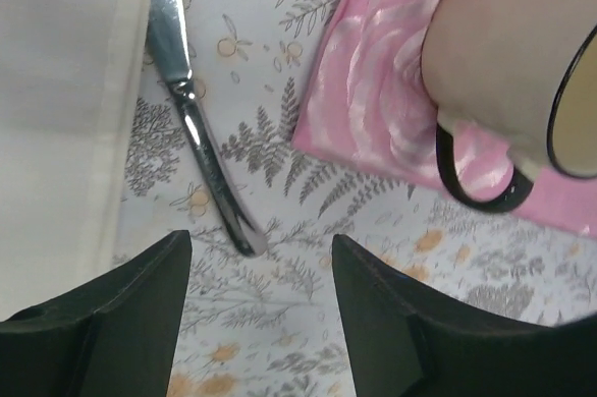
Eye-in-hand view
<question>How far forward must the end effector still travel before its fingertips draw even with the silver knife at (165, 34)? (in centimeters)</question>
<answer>I'd say 8.0 cm.</answer>
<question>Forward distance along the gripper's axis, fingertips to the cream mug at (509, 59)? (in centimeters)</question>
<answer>Looks like 6.3 cm.</answer>
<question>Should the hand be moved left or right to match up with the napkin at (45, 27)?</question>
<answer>Looks like left.</answer>
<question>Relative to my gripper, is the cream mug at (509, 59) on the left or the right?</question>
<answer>Pretty sure it's right.</answer>
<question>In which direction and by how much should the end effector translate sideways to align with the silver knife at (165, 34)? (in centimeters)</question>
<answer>4.1 cm left, more or less.</answer>
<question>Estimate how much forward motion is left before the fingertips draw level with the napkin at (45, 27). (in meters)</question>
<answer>About 0.067 m.</answer>
